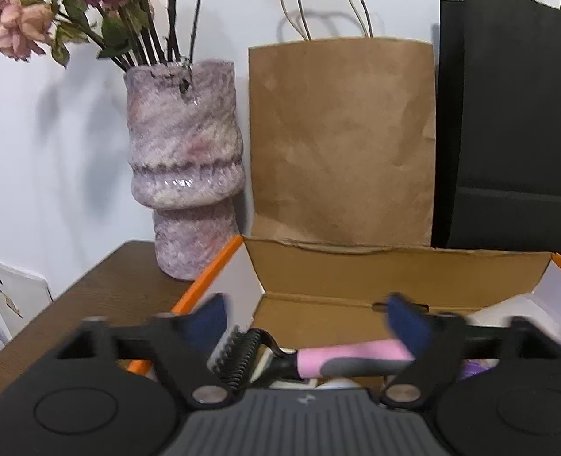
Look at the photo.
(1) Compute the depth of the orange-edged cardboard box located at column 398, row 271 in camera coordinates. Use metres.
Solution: 0.302 m.
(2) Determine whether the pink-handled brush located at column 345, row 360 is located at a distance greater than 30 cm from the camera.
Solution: No.
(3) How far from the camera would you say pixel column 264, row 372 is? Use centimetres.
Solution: 21.5 cm.
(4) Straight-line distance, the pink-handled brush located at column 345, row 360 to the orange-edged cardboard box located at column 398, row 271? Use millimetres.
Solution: 127 mm.
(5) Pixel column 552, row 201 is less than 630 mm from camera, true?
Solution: Yes.
